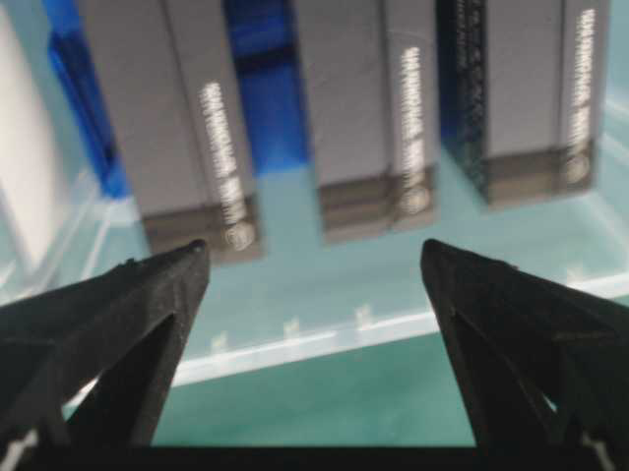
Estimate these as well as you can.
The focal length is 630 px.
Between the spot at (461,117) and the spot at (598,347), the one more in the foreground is the spot at (598,347).
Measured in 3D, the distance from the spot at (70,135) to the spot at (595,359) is 0.288 m.
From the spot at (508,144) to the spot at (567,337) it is 0.200 m.
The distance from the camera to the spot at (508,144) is 0.280 m.
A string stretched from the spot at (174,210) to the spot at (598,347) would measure 0.213 m.
